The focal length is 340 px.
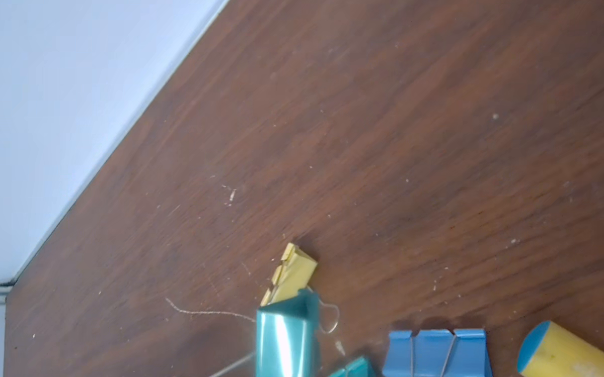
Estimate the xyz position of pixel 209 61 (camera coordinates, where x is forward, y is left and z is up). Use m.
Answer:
(0.385, 0.101, 0.128)

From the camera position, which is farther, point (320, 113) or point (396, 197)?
point (320, 113)

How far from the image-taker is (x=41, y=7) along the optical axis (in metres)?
0.34

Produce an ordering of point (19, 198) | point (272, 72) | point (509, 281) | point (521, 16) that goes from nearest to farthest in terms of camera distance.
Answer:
point (509, 281)
point (521, 16)
point (272, 72)
point (19, 198)

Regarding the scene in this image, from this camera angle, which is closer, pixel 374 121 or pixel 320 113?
pixel 374 121

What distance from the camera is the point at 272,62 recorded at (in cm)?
32.1

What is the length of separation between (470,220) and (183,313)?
0.842ft

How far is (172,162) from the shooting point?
38.3cm

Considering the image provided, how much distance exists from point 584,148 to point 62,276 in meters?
0.62

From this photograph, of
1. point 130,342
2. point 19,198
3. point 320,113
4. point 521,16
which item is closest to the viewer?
point 521,16

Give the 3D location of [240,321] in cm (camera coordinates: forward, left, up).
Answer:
(26.6, 5.0, -10.2)

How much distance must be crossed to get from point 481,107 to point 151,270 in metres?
0.34

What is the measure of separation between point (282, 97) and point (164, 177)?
0.17 meters

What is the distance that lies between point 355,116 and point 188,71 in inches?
9.53

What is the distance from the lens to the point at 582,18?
18.3 centimetres

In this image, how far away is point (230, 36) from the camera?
371 mm

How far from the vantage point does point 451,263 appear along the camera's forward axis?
186 mm

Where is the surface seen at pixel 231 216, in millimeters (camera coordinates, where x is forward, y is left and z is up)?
(303, 63, -24)

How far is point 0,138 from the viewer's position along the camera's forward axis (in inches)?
17.03

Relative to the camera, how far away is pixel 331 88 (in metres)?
0.27

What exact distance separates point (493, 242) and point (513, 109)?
0.223 feet

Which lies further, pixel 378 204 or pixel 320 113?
pixel 320 113

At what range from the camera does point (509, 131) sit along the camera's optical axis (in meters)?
0.19
